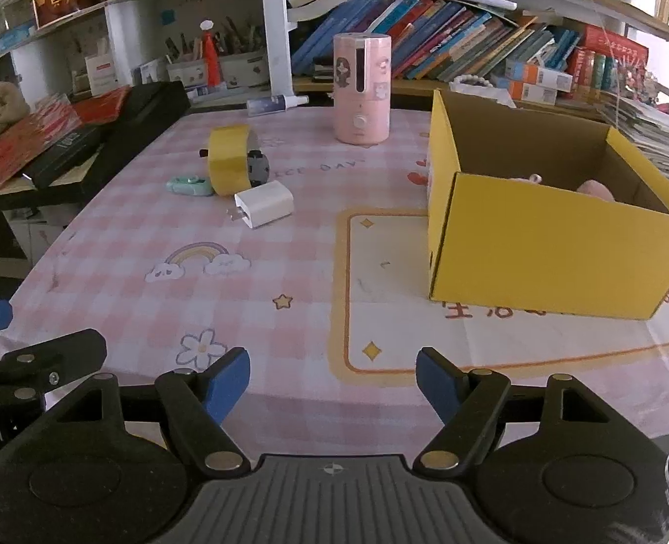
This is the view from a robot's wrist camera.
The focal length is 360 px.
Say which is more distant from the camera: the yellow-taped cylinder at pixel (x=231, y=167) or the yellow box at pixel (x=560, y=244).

yellow-taped cylinder

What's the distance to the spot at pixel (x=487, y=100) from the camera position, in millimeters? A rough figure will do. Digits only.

359

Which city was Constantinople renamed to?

Istanbul

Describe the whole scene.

A robot gripper faces a table with a pink and white checked cloth. On it are a yellow box, a pink cylindrical object, a roll of yellow tape and a small white plug-like item. Shelves with books and other clutter stand behind.

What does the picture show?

A black gripper with blue pads in front of a cluttered table, with a row of books behind it.

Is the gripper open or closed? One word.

Open

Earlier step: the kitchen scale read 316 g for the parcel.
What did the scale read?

316 g

